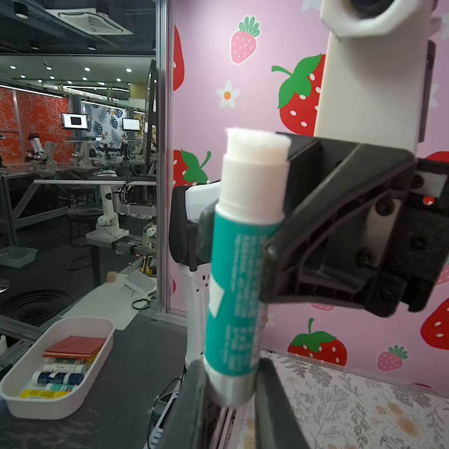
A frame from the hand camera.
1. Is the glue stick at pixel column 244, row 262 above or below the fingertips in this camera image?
Above.
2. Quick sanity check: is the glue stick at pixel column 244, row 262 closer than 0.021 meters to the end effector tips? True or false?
False.
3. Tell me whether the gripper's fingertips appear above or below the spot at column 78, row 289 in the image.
Below.
